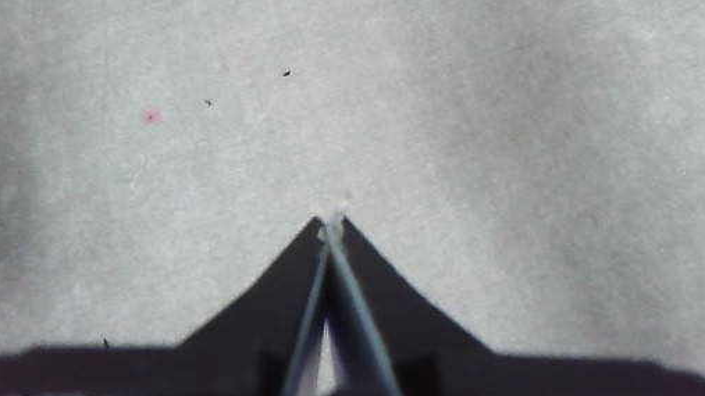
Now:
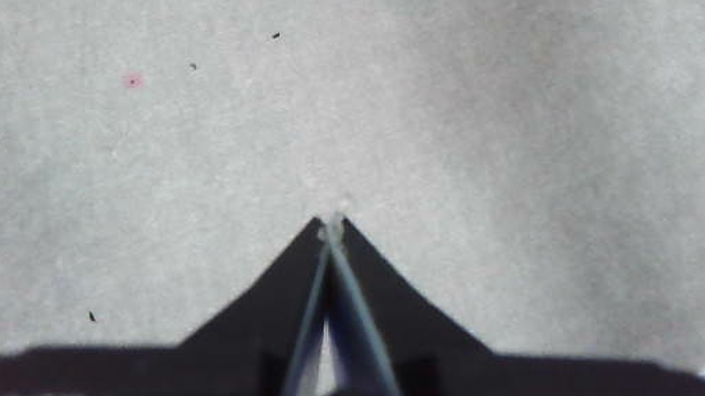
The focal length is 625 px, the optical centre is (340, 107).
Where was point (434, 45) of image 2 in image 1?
[436, 82]
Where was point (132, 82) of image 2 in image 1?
[150, 118]
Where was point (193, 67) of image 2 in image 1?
[208, 103]
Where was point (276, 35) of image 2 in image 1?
[286, 73]
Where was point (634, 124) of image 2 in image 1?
[630, 157]
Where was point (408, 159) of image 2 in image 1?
[412, 190]
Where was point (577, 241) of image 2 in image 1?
[578, 270]
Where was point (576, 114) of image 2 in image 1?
[574, 148]
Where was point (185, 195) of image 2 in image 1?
[198, 225]
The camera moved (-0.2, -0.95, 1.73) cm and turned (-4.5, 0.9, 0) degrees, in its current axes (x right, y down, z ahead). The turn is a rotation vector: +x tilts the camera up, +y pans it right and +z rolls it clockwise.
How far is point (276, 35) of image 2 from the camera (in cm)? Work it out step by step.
Match in image 1: (286, 73)
Lens distortion: small
Without the rotation = (286, 73) rotated by (4.5, -0.9, 0) degrees = (276, 23)
Shift in y = 23 - 35 = -12 px
Pixels from centre = 23 - 107 = -84 px
Depth = (focal length * move down - pixels from centre * move ahead) / shift = (625 * (-0.95) - (-84) * 1.73) / (-12) = (-593.75 - (-145.32)) / (-12) = -448.43 / (-12) = 37.4 cm
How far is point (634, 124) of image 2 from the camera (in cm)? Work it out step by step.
Match in image 1: (630, 157)
Lens distortion: small
Without the rotation = (630, 157) rotated by (4.5, -0.9, 0) degrees = (617, 108)
Shift in x = 617 - 634 = -17 px
Pixels from centre = 617 - 340 = 277 px
Depth = (focal length * move right - pixels from centre * move ahead) / shift = (625 * (-0.2) - 277 * 1.73) / (-17) = (-125 - 479.21) / (-17) = -604.21 / (-17) = 35.5 cm
